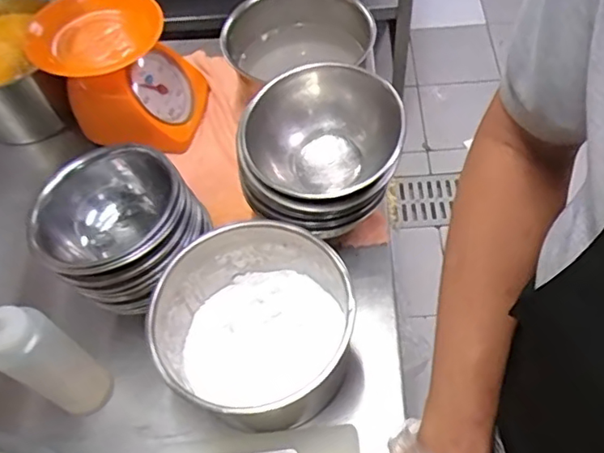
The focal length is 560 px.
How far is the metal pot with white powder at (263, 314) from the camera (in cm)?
58.9
